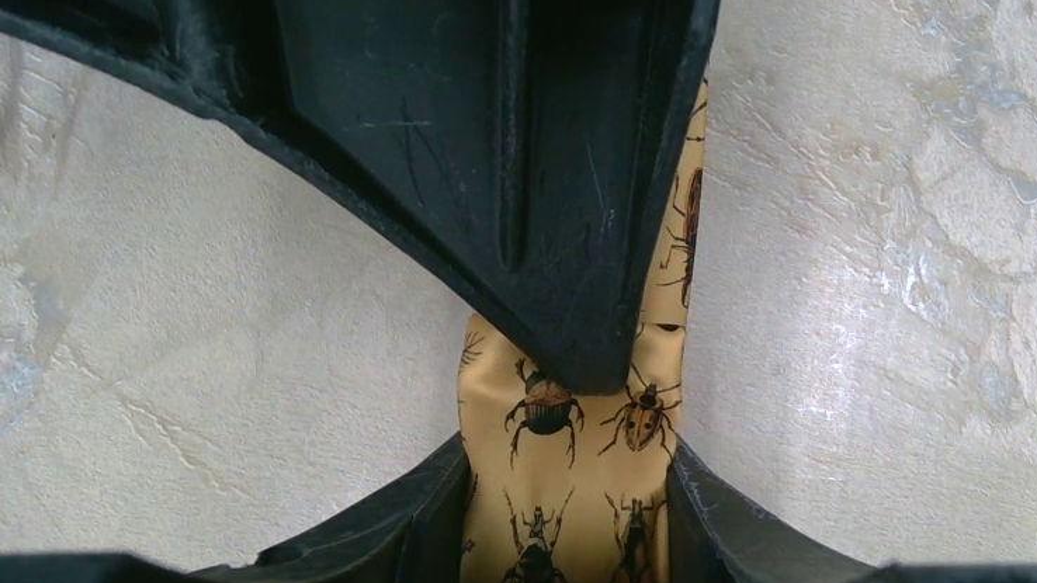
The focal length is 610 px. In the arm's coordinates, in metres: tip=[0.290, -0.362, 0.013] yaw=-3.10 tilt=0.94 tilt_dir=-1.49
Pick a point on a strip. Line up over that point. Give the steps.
Strip: pixel (564, 566)
Where the gripper would land: (573, 433)
Offset right in the picture ≈ 0.002 m
Offset up in the picture ≈ -0.021 m
Picture right, in the arm's axes = (cos(yaw), sin(yaw)) = (cos(-3.10), sin(-3.10)) = (-0.999, -0.042)
Picture up, in the arm's axes = (-sin(yaw), cos(yaw)) = (0.042, -0.999)
Move = offset right · picture right + offset up · picture up = 0.002 · (-0.999, -0.042) + (-0.021) · (0.042, -0.999) = (-0.003, 0.021) m
New position = tip + move = (0.290, -0.362) + (-0.003, 0.021) = (0.287, -0.341) m
Distance to move = √((-0.003)² + 0.021²) = 0.021 m
Lined up before the move (within 0.02 m)? 0.021 ≥ 0.02, so no
